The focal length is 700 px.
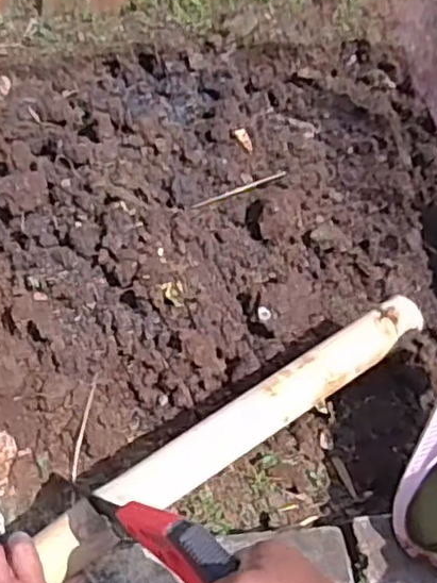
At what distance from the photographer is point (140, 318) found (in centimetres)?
79.5

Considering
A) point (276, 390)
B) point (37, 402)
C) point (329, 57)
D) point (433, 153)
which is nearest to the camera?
point (276, 390)

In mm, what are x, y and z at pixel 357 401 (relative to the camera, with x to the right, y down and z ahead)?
(162, 131, 817)

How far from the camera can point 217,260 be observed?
0.870 m

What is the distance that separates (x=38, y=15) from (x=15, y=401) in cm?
66.1

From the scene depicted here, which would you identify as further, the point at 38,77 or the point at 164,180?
the point at 38,77

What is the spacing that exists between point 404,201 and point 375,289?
14.6 centimetres

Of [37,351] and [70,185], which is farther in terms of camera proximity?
[70,185]

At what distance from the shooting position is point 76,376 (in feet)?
2.532

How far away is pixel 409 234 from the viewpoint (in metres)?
0.950

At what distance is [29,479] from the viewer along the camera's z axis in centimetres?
71.3

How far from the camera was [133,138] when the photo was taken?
3.088 feet

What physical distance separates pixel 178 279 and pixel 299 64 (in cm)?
49.2

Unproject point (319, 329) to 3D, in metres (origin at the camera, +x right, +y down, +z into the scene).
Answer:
(0.122, 0.050, 0.869)

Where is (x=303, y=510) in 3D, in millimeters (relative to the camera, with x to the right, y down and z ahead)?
(91, 234, 726)

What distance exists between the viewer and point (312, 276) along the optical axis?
90.3cm

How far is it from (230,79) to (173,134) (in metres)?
0.132

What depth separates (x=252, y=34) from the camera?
1142 millimetres

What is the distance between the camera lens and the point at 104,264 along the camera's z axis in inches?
32.31

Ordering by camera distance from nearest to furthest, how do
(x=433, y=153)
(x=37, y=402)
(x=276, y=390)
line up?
(x=276, y=390) < (x=37, y=402) < (x=433, y=153)

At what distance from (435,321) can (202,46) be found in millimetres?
556

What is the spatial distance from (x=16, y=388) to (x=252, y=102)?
0.561 m
